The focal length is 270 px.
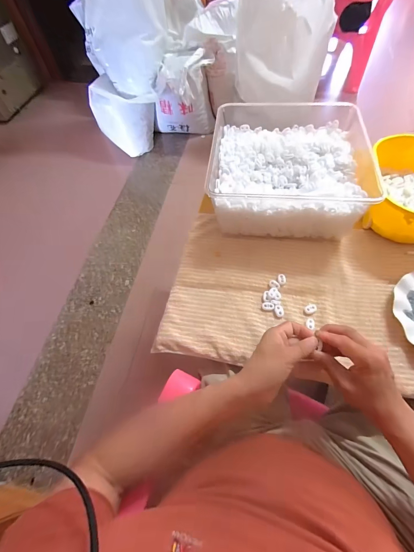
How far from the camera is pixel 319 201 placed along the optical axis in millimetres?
478

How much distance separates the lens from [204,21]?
1335 mm

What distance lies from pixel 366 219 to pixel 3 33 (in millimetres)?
2626

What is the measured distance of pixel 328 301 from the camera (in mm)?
494

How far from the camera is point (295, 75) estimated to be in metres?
1.129

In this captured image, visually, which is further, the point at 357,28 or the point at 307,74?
the point at 357,28

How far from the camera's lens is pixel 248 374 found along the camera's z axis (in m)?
0.375

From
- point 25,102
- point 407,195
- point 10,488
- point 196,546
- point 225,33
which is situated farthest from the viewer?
point 25,102

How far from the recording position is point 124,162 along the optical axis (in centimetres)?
158.2

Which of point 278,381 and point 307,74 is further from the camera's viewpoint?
point 307,74

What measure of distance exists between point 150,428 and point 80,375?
27.79 inches

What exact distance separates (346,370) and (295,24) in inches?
49.91

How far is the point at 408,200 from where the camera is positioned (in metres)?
0.547

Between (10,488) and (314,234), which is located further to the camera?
(10,488)

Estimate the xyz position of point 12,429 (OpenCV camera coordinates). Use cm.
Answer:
(-60.6, 47.7, 88.0)

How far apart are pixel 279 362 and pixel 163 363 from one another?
2.010ft

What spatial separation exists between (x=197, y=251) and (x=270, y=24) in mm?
1104

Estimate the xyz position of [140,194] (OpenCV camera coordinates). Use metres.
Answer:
(-0.340, -0.424, 1.400)

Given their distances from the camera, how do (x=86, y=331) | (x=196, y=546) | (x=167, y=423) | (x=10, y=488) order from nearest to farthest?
(x=196, y=546)
(x=167, y=423)
(x=10, y=488)
(x=86, y=331)

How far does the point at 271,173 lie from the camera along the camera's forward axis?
0.568 metres

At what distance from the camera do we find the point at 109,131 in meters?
1.541

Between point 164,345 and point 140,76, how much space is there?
1457 millimetres

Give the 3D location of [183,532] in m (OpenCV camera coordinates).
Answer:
(-0.020, 0.223, 0.247)
